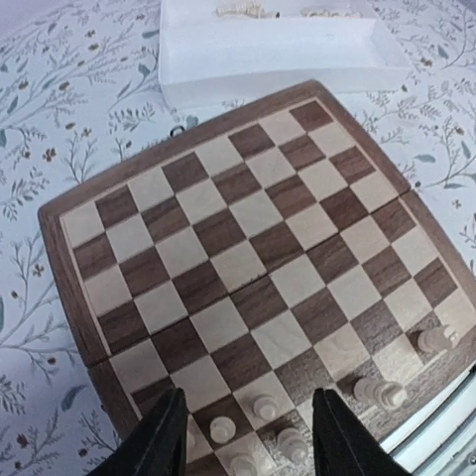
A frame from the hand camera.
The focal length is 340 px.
[INFO] distance camera to the white tray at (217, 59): 13.6 inches
[INFO] pre-approach TCP alignment for the white tray: left by 1.4 inches and up by 4.5 inches
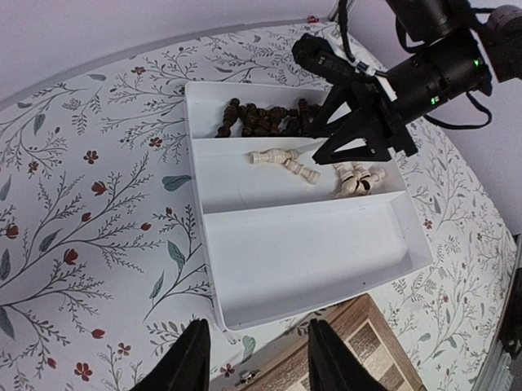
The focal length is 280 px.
[INFO] distance camera to the white two-compartment tray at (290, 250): 11.1 inches
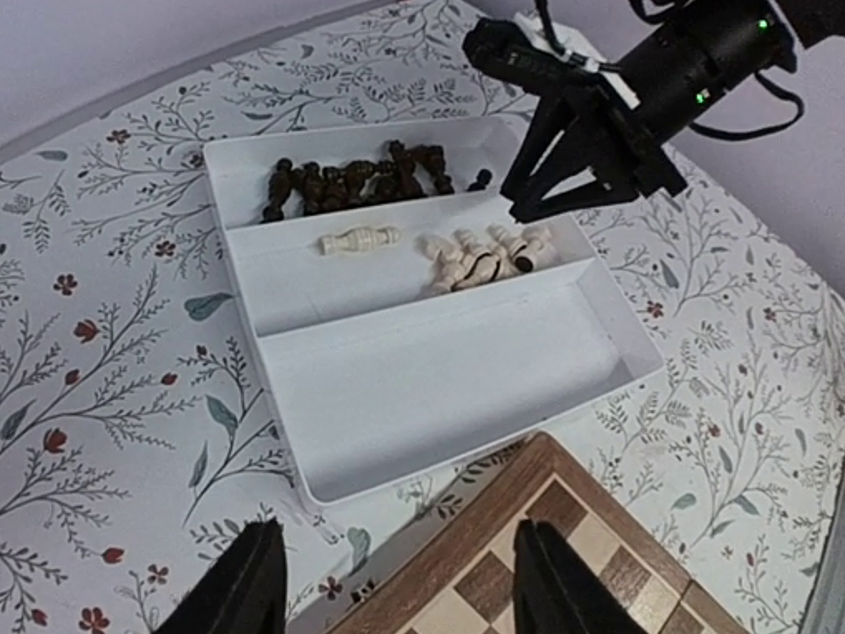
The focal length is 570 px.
[INFO] distance camera to the white two-compartment plastic tray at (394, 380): 13.8 inches
